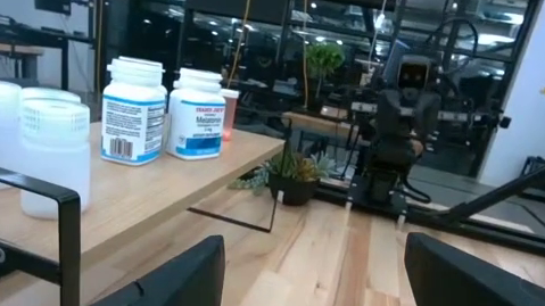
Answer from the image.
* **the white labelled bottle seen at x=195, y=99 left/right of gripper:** left
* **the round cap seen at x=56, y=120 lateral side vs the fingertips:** left
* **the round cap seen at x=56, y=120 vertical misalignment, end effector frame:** up: 2.4 centimeters
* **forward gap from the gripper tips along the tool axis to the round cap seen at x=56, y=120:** 8.8 centimeters
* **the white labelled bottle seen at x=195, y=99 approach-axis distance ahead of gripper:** 24.9 centimeters
